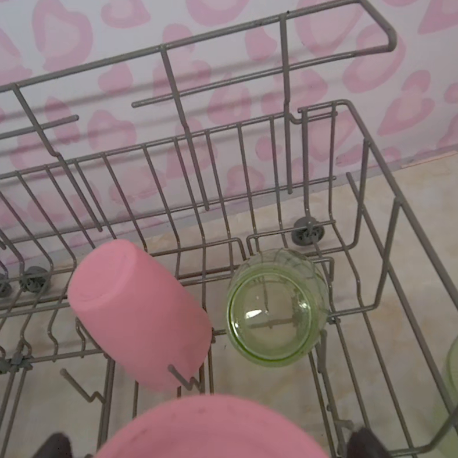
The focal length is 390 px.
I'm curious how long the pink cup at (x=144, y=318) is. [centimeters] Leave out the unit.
11.8
